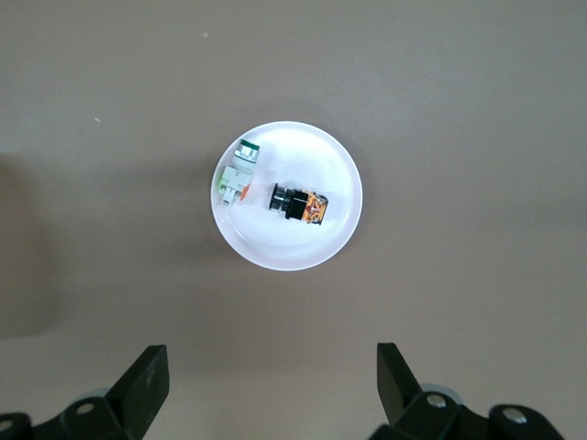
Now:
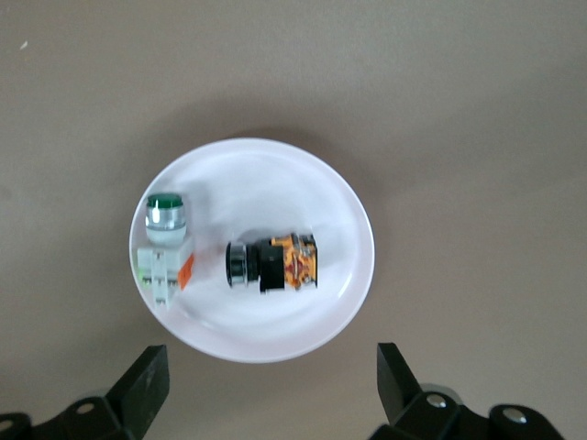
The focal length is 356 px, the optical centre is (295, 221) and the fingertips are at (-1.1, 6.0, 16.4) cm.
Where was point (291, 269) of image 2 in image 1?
[308, 209]
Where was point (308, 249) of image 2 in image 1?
[323, 200]
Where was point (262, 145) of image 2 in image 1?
[316, 131]
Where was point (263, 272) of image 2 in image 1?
[292, 206]
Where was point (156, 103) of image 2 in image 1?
[264, 89]
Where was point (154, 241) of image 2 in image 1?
[236, 165]
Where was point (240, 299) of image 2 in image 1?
[268, 222]
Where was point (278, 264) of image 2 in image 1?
[302, 204]
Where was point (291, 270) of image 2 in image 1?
[308, 210]
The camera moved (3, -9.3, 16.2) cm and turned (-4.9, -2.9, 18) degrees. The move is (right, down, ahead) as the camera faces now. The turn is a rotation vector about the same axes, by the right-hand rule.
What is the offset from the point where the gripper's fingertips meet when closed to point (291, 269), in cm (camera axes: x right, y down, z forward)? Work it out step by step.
Same point in image 1: (308, 209)
Lens distortion: small
With the camera's turn undone = (308, 209) rotated by (4.9, 2.9, -18) degrees = (317, 172)
Shift in y = 172 - 269 = -97 px
Pixels from centre = 172 - 221 = -49 px
Depth = (focal length * move down - pixels from centre * move ahead) / shift = (356 * (-9.3) - (-49) * 16.2) / (-97) = (-3310.8 - (-793.8)) / (-97) = -2517 / (-97) = 25.9 cm
Right of the camera = (x - centre x) * depth / focal length = (291 - 295) * 25.9 / 356 = -0.3 cm
Down from the camera = (y - centre y) * depth / focal length = (269 - 221) * 25.9 / 356 = 3.5 cm
Offset = (right, down, depth) - fingertips = (-0.3, 3.5, 25.9) - (-1.1, 6.0, 16.4) = (0.8, -2.5, 9.5) cm
Would the fingertips close on that exact spot? no
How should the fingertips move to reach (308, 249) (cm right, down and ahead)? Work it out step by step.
Same point in image 1: (323, 200)
Lens distortion: small
With the camera's turn undone = (323, 200) rotated by (4.9, 2.9, -18) degrees = (329, 159)
Shift in y = 159 - 249 = -90 px
Pixels from centre = 159 - 221 = -62 px
Depth = (focal length * move down - pixels from centre * move ahead) / shift = (356 * (-9.3) - (-62) * 16.2) / (-90) = (-3310.8 - (-1004.4)) / (-90) = -2306.4 / (-90) = 25.6 cm
Right of the camera = (x - centre x) * depth / focal length = (308 - 295) * 25.6 / 356 = 0.9 cm
Down from the camera = (y - centre y) * depth / focal length = (249 - 221) * 25.6 / 356 = 2.0 cm
Offset = (right, down, depth) - fingertips = (0.9, 2.0, 25.6) - (-1.1, 6.0, 16.4) = (2.0, -4.0, 9.2) cm
Would the fingertips close on that exact spot? no
